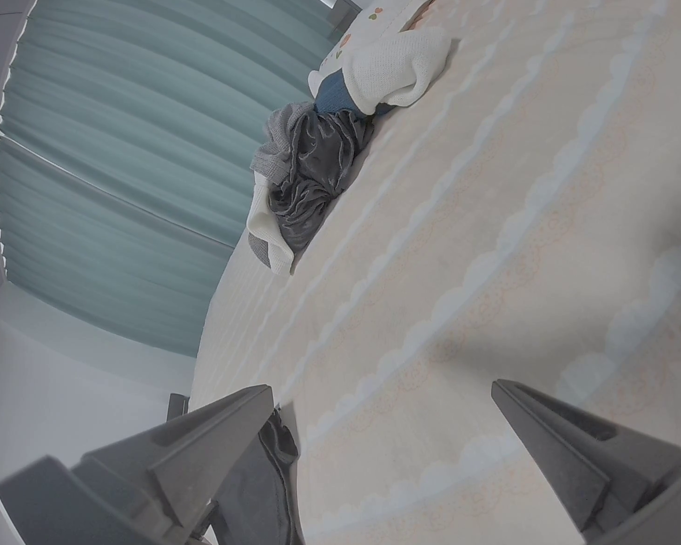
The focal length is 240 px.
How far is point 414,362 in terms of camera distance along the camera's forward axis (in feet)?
0.454

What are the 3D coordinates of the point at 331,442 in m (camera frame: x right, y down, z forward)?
(-0.011, 0.137, 0.172)

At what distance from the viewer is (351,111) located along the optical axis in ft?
0.939

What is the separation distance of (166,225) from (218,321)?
3.811 ft

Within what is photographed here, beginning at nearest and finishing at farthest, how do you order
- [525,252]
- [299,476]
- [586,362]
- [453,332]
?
[586,362]
[525,252]
[453,332]
[299,476]

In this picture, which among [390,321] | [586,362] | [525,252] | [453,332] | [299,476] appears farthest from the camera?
[299,476]

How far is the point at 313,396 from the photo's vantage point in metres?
0.216

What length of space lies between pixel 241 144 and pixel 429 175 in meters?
1.568

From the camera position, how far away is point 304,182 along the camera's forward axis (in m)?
0.312

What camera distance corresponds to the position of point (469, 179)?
148mm

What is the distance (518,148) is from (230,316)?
2.586ft

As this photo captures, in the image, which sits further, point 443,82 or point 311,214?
point 311,214

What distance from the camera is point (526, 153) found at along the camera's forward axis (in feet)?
0.367

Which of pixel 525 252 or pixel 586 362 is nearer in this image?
pixel 586 362

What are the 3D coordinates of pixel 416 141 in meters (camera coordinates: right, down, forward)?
(0.075, -0.135, 0.220)

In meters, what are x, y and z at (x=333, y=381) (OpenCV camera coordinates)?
(-0.008, 0.094, 0.200)

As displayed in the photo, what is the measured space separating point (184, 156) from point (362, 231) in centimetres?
166.4

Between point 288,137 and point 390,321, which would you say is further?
point 288,137

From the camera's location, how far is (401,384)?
0.140 metres

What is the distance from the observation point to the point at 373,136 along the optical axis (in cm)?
31.4

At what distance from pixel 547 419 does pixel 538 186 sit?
11.8cm

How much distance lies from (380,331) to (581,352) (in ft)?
0.418

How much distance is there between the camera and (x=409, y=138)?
0.760ft
